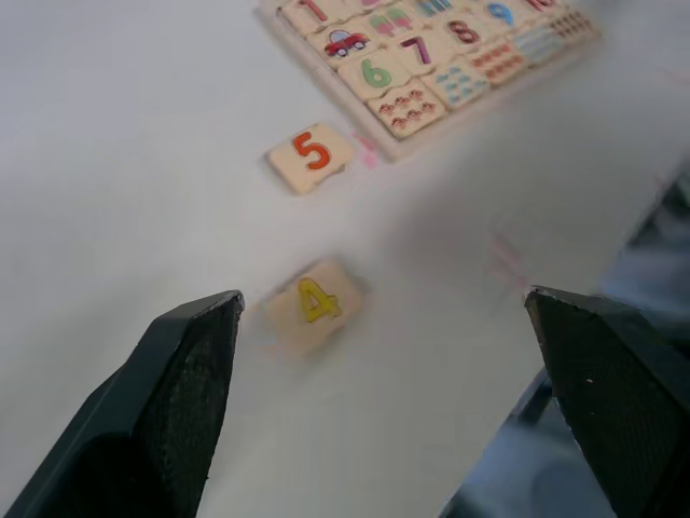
To drag a selection box from the center of the number tile at (317, 304) to the center of the yellow picture tile at (317, 153) in top-origin pixel coordinates, would the y displacement be negative or positive? Answer: negative
After turning the picture upside down, would the yellow picture tile at (317, 153) end up nearer the bottom edge than the number tile at (317, 304)? Answer: yes
